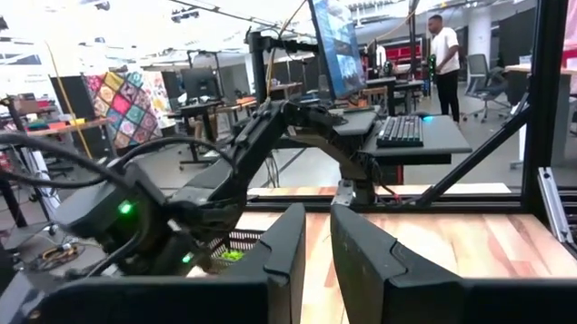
Prompt: What distance separates pixel [58, 29] from the camera?
Response: 15.8 ft

Prompt: Find which of pixel [303, 201] and pixel [28, 28] lies farther from the camera.
Response: Pixel [28, 28]

Prompt: How far off is pixel [150, 309] from pixel [144, 116]?
Response: 21.1 ft

Prompt: So how far away from us is pixel [150, 309] in this picture?
Response: 0.1 ft

